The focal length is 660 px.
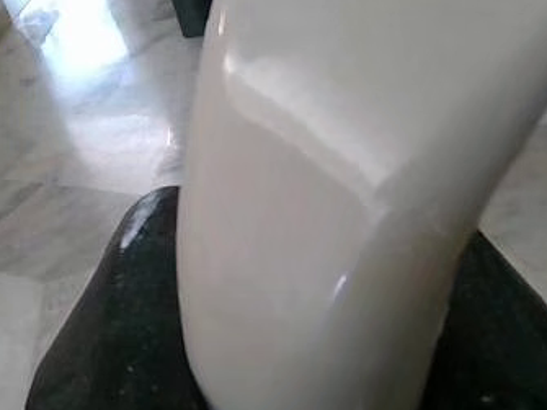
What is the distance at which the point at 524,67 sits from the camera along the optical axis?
0.231ft

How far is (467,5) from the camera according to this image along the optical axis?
0.220ft

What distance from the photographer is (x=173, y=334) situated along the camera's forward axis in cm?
6.3

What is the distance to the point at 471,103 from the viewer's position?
70 mm

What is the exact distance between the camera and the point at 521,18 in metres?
0.067
